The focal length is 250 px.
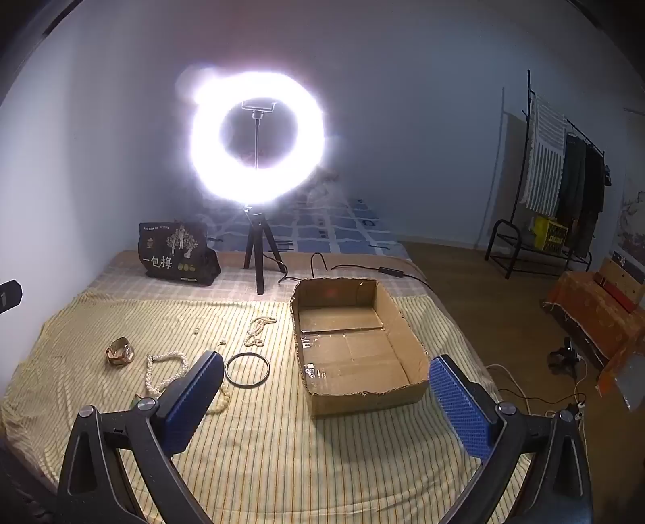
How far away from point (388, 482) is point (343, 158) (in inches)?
70.63

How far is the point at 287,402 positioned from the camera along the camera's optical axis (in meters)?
0.312

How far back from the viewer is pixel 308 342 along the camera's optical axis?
41.3 cm

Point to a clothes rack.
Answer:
[564, 173]

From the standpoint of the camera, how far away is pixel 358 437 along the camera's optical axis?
269mm

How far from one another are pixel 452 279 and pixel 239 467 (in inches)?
60.49

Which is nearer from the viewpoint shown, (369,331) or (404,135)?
(369,331)

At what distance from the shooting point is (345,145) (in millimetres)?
1574

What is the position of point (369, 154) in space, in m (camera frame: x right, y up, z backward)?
(0.326, 0.911, -1.606)

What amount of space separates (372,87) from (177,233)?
1.656 metres

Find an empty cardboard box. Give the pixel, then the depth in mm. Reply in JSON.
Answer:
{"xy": [354, 343], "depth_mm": 418}

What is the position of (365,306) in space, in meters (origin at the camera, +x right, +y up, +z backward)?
(0.085, -0.054, -0.513)

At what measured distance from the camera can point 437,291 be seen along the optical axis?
129.3cm

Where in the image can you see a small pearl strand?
(258, 331)

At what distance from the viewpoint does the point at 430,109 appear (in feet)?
4.606

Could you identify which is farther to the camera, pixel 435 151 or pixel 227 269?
pixel 435 151

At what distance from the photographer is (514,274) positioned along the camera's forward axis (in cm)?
157.9

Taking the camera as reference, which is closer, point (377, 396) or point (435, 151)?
point (377, 396)

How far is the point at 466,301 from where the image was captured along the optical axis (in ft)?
3.989

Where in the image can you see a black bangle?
(247, 370)

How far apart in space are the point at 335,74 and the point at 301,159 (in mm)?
1456
